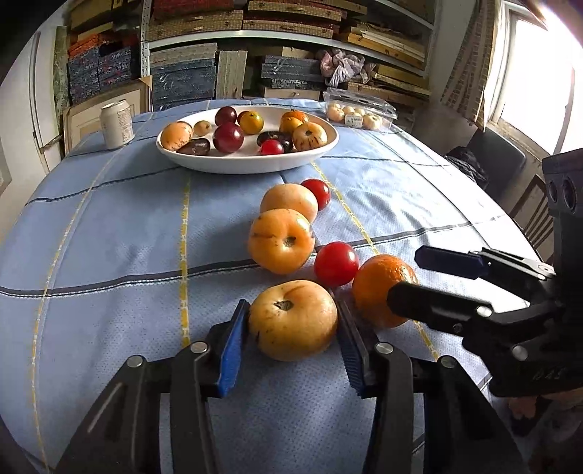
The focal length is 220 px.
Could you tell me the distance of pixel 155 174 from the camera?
0.235 metres

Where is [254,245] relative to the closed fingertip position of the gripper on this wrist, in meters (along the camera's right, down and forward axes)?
(-0.024, -0.036, 0.009)

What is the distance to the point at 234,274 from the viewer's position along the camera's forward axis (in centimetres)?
15.7

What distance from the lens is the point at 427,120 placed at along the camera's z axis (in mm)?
1301

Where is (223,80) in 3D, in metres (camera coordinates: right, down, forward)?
(-0.410, -0.992, 1.006)

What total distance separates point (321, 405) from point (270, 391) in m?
0.030

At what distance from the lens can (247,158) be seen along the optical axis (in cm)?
19.8

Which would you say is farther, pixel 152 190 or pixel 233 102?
pixel 233 102

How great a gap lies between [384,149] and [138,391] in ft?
1.521

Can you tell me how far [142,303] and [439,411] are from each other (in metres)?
0.175

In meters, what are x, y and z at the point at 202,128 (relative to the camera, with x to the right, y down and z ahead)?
(-0.142, -0.189, 0.296)

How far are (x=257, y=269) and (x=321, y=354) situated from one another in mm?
75

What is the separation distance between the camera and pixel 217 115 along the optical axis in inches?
12.35

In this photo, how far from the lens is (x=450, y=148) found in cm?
119.7

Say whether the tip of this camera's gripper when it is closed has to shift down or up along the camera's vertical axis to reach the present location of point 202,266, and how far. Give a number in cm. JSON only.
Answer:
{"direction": "up", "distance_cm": 2.1}

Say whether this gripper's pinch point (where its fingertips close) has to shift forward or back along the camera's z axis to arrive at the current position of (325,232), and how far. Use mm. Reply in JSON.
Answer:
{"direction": "forward", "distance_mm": 66}

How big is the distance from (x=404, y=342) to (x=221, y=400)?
123 millimetres

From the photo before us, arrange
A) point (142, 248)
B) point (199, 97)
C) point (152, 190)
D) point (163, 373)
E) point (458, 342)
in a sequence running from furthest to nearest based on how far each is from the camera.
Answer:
point (199, 97) → point (152, 190) → point (142, 248) → point (458, 342) → point (163, 373)

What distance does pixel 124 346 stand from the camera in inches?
4.12

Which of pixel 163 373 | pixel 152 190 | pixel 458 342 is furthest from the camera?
pixel 152 190

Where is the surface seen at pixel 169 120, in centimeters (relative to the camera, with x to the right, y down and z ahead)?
(-28.4, -29.4, 39.8)

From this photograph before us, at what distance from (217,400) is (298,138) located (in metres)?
0.284

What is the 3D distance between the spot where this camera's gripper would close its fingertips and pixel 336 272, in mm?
38

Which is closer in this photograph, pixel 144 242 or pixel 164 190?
pixel 144 242

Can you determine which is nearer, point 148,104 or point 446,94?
point 148,104

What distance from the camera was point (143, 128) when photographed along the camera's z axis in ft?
1.195

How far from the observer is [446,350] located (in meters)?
0.128
